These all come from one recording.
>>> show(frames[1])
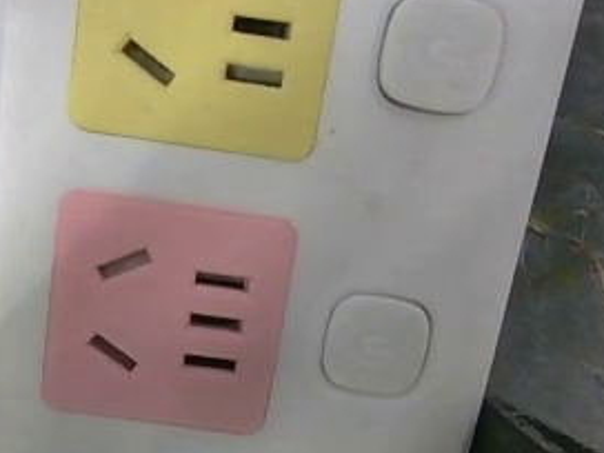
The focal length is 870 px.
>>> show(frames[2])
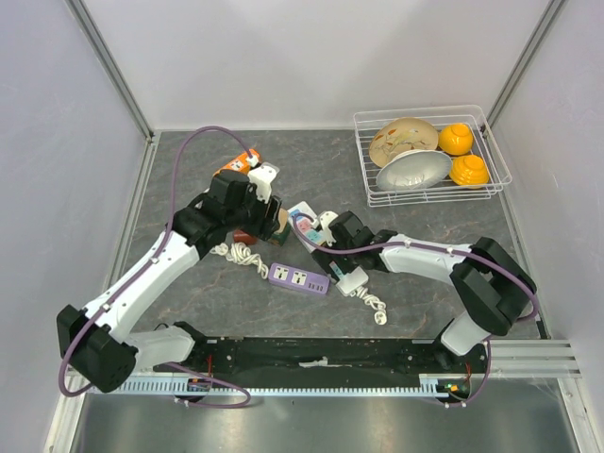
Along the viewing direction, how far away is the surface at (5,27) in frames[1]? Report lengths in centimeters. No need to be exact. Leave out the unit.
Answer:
11
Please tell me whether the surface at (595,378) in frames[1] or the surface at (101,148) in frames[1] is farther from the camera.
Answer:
surface at (595,378) in frames[1]
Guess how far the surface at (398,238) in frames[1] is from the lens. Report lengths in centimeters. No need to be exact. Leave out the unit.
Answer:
12
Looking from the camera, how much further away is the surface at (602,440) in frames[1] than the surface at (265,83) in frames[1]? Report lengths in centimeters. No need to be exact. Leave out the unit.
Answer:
5
